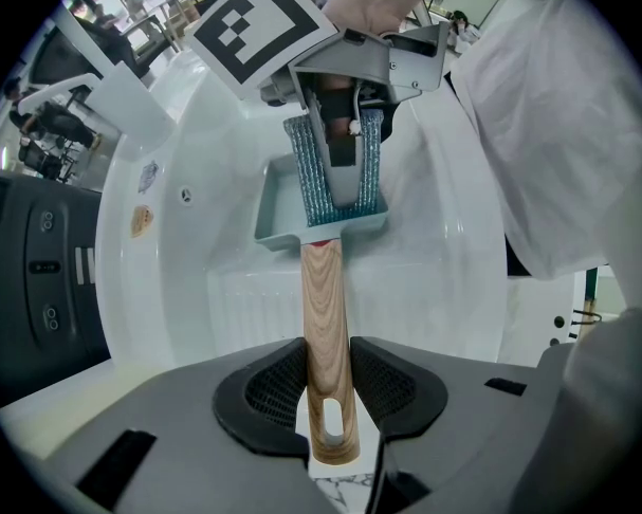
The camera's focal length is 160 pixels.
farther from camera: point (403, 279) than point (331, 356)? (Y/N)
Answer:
Y
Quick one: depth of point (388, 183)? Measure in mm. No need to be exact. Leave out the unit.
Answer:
174
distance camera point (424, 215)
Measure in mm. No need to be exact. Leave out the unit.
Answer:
159
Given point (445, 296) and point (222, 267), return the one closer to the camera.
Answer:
point (445, 296)
